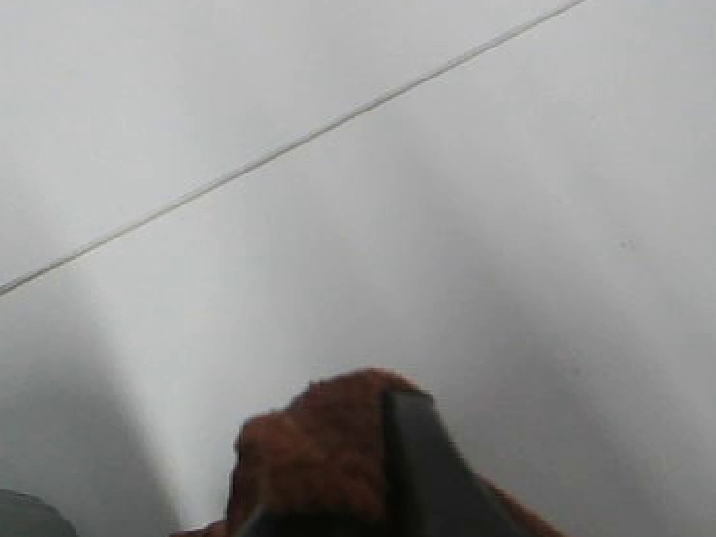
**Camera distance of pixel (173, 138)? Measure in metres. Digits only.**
0.494

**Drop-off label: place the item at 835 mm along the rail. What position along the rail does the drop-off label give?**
The label gives 835 mm.

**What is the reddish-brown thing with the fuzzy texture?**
It looks like a piece of soft cloth, perhaps a towel.

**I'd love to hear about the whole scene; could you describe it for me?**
Most of the view is a smooth, whitish-grey surface with soft shadows and a narrow seam-like line running diagonally across it. At the bottom, a rumpled reddish-brown fabric sits next to a blurry dark shape that is probably part of the gripper. A rounded dark grey shape also peeks in at the lower left corner.

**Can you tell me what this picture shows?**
It shows a plain, pale grey surface crossed by a thin diagonal line, with a reddish-brown, fuzzy-looking piece of fabric and a dark gripper part at the bottom.

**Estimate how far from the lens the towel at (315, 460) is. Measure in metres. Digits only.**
0.098

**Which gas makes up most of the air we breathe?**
Nitrogen.

